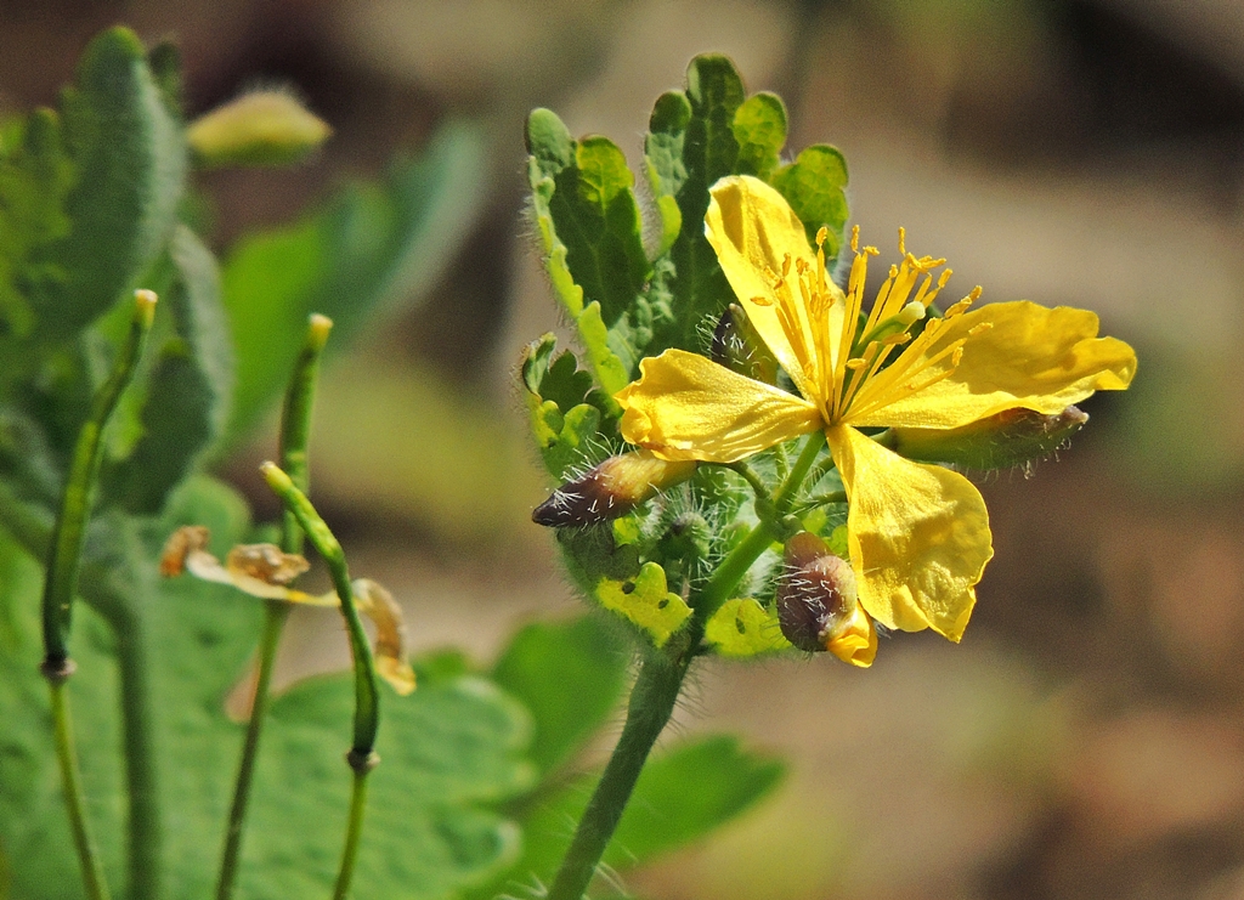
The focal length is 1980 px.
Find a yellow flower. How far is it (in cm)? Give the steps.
Location: (871, 389)
Opposite edges: (707, 232), (983, 501)
Apparent span = √((983 - 707)² + (501 - 232)²) = 385 px
Physical span ≈ 1.5 cm
Distance = focal length × physical span / apparent span = 1980 × 1.5 / 385 = 7.7 cm
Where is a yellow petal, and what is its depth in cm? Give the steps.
Location: (1005, 368)
Opposite edges: (848, 413), (1125, 343)
Apparent span = √((1125 - 848)² + (413 - 343)²) = 286 px
Physical span ≈ 1.1 cm
Distance = focal length × physical span / apparent span = 1980 × 1.1 / 286 = 7.6 cm
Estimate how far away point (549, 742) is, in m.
0.115
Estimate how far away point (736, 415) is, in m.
0.073
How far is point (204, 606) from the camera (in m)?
0.105
